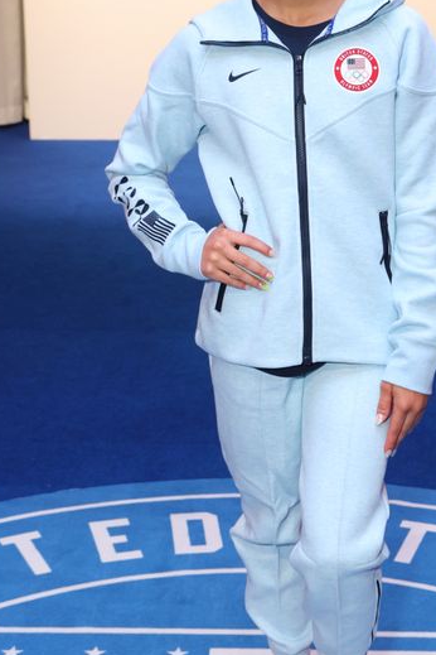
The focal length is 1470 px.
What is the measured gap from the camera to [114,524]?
11.7 feet

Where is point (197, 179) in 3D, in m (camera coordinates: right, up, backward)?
(-0.10, 0.73, -7.28)

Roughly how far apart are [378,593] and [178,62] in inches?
36.1

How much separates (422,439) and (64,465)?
0.99 m

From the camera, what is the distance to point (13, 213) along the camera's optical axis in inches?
264

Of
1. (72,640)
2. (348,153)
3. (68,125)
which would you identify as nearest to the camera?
(348,153)

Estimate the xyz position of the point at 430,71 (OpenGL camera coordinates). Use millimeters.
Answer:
(320, 386, -2202)

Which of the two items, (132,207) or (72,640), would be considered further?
(72,640)

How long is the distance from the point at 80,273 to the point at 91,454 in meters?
1.84

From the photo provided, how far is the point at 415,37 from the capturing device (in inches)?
86.2

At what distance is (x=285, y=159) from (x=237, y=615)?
1258 mm

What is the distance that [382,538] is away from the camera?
7.53ft

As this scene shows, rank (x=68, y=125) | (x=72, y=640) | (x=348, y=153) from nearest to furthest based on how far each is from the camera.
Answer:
(x=348, y=153)
(x=72, y=640)
(x=68, y=125)

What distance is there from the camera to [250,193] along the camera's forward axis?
2262 mm

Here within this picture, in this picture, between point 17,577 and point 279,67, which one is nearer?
point 279,67

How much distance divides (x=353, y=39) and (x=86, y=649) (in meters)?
1.44

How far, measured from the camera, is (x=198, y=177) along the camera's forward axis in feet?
24.0

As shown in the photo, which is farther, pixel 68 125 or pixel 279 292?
pixel 68 125

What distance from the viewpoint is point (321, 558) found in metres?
2.27

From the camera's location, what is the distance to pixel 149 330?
506 cm

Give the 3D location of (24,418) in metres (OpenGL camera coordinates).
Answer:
(-0.56, -0.26, -4.30)

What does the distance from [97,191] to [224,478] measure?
3486 mm

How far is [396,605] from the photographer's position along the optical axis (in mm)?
3164
